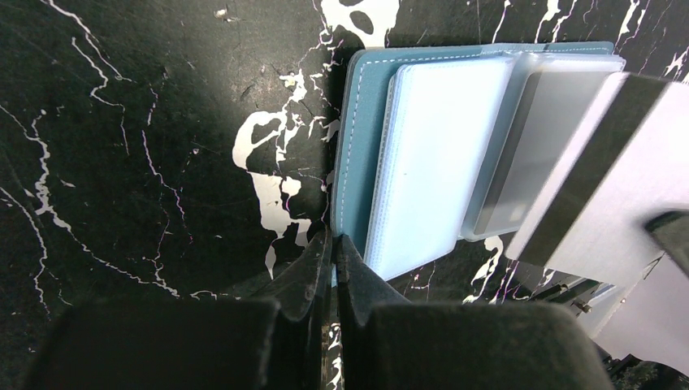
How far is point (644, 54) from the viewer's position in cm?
20.2

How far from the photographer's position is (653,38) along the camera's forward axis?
198mm

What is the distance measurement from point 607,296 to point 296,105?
1.874 ft

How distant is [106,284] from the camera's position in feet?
0.368

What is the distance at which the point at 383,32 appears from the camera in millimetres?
114

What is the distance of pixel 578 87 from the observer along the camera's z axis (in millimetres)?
154

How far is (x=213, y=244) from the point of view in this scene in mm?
125

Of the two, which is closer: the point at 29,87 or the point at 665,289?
the point at 29,87

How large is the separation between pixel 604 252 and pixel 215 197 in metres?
0.157

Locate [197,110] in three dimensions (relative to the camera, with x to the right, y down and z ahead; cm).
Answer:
(-4.0, -2.5, 9.9)

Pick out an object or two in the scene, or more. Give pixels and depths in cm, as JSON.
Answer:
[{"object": "white card", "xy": [601, 179], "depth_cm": 13.0}]

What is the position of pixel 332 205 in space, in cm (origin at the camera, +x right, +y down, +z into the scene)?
(-0.2, 0.3, 13.4)

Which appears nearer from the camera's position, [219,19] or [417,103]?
[219,19]

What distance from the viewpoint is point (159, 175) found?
10.3 centimetres

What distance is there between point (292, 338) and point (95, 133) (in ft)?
0.262

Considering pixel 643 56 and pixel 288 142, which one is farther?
pixel 643 56

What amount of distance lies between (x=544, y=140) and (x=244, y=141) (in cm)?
13.6

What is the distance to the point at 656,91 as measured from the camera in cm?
11.1
